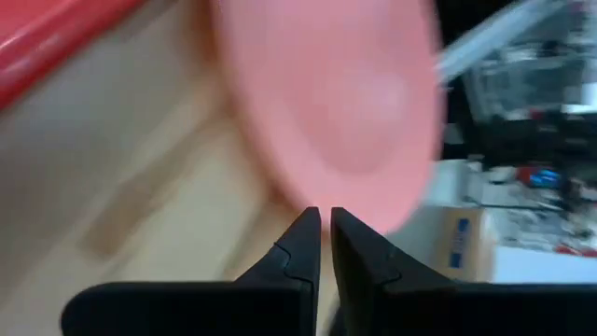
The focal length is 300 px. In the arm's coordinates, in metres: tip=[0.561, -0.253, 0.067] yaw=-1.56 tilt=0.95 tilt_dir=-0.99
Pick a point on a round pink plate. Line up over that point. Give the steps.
Round pink plate: at (330, 59)
Where the gripper would land: (232, 218)
Error right in the image ≈ 0.061 m
Error up in the image ≈ 0.098 m
Image right, in the arm's axes = (cos(yaw), sin(yaw)) = (cos(-1.56), sin(-1.56)) = (0.011, -1.000)
Image up, in the arm's axes = (-sin(yaw), cos(yaw)) = (1.000, 0.011)
Move = error right × image right + error up × image up = 0.061 × (0.011, -1.000) + 0.098 × (1.000, 0.011) = (0.099, -0.060) m
Target = tip + move = (0.561, -0.253) + (0.099, -0.060) = (0.660, -0.313) m
Distance to move = √(0.099² + (-0.060)²) = 0.116 m
Already lined up (within 0.02 m)? 0.116 ≥ 0.02, so no
